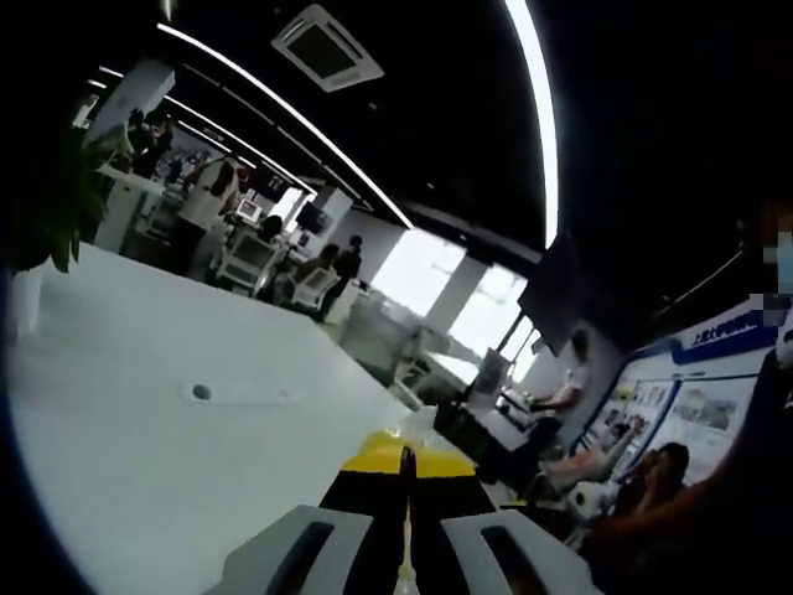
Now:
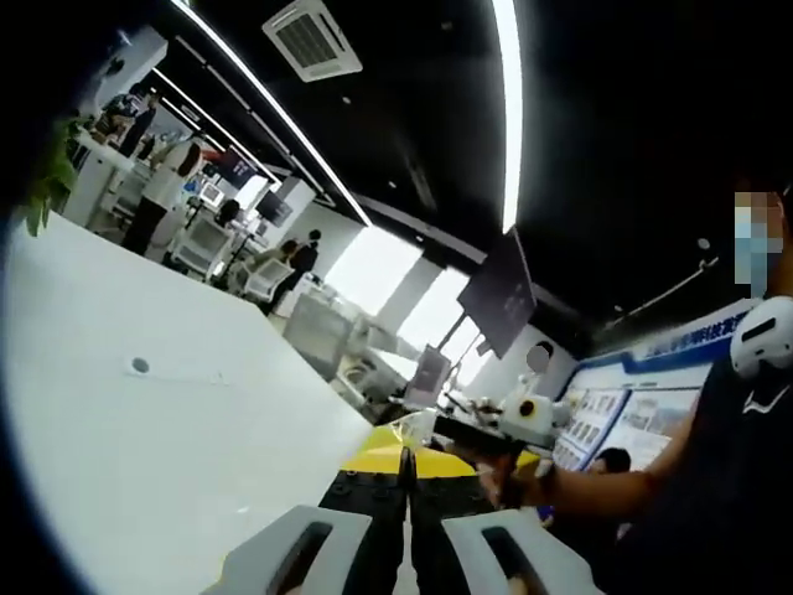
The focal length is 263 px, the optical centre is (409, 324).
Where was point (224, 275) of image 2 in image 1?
[270, 288]
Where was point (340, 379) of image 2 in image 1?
[398, 385]
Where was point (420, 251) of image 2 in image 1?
[464, 249]
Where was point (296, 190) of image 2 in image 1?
[333, 198]
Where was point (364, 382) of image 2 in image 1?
[420, 385]
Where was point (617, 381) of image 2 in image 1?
[667, 371]
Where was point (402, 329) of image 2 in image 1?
[452, 328]
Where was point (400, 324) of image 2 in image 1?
[451, 324]
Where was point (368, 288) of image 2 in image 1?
[416, 290]
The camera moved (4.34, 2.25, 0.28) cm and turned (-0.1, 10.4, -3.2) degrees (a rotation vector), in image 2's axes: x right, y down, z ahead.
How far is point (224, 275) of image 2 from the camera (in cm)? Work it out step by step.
In image 1: (270, 288)
Lens distortion: too large to triangulate
Depth ≈ 290.5 cm
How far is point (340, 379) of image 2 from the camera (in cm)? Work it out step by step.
In image 1: (398, 385)
Lens distortion: small
Corrected for the turn = (398, 385) rotated by (0.1, -10.4, 3.2) degrees = (346, 384)
Shift in x = 346 − 340 = 6 px, too small to triangulate
Depth ≈ 157.9 cm
